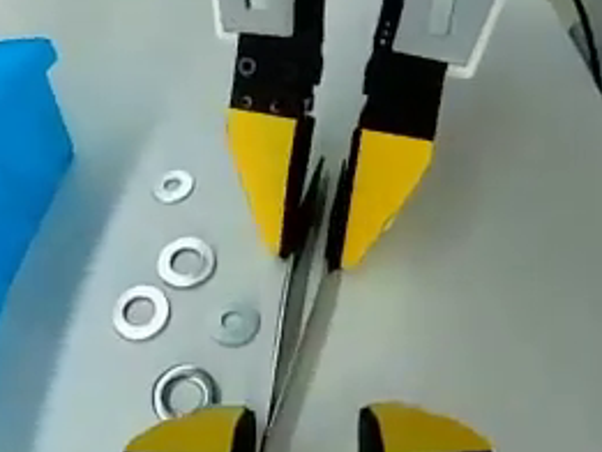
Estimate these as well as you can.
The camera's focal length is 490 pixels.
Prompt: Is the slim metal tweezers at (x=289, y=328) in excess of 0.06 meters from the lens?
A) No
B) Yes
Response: B)

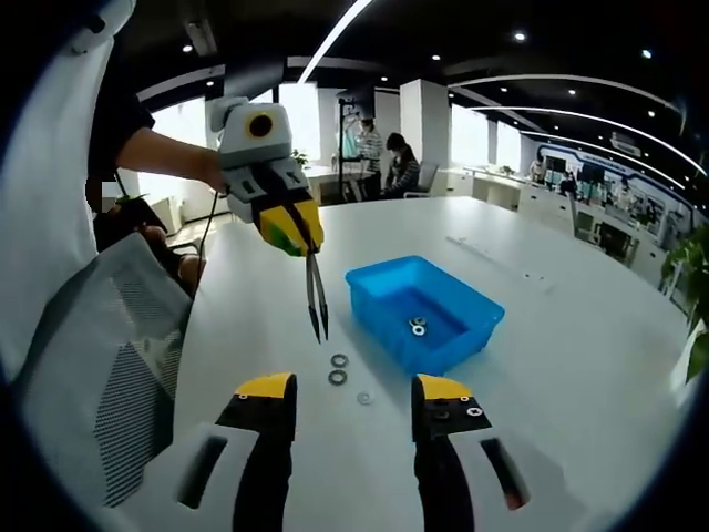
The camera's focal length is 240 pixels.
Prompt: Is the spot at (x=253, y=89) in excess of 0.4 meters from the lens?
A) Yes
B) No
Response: A)

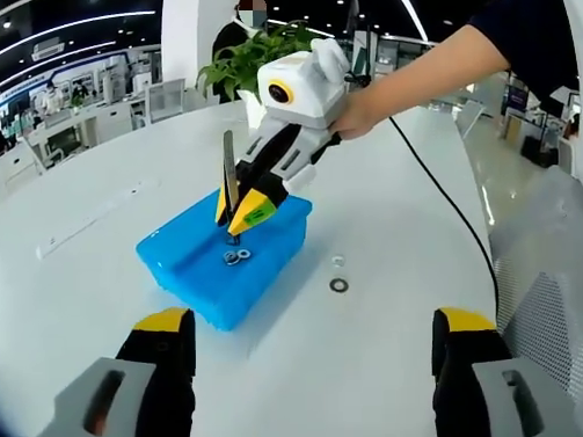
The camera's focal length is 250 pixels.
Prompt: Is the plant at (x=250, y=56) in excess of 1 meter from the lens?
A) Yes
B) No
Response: B)

